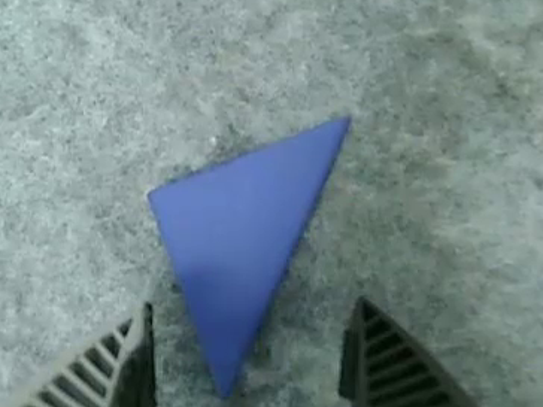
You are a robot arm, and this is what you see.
The distance between the camera and pixel column 130, row 206 comes out to 5 inches.
Looking through the camera, pixel column 70, row 386 is about 4 inches away.
The z-distance from the camera to pixel column 493, row 209 is 5 inches.
In this image, the depth of pixel column 54, row 118 is roughly 5 inches.
Pixel column 130, row 206 and pixel column 493, row 209 are 3 inches apart.
